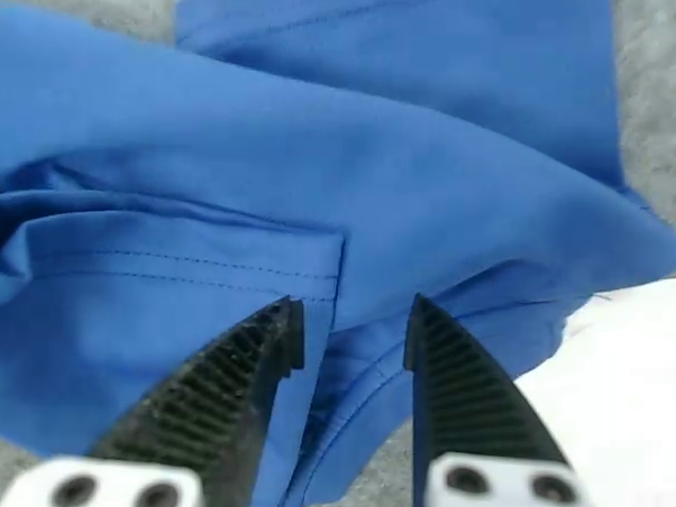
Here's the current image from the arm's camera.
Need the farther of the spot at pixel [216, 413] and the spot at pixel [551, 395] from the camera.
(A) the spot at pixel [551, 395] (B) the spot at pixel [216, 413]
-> (A)
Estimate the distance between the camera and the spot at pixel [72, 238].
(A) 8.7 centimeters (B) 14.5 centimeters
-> (B)
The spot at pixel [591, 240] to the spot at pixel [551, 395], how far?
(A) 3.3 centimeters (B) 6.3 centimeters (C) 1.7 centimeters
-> (B)
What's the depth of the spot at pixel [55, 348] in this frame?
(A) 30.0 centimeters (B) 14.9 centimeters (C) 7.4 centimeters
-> (B)
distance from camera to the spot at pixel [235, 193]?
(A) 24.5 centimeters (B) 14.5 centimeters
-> (B)
